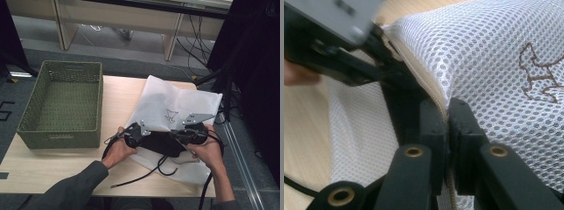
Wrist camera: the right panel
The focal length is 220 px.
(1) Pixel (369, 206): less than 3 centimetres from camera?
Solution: nope
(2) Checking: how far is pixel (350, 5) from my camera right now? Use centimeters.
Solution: 12.5
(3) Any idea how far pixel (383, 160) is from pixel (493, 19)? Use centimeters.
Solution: 15.7
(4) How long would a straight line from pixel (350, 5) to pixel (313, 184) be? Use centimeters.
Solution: 17.5
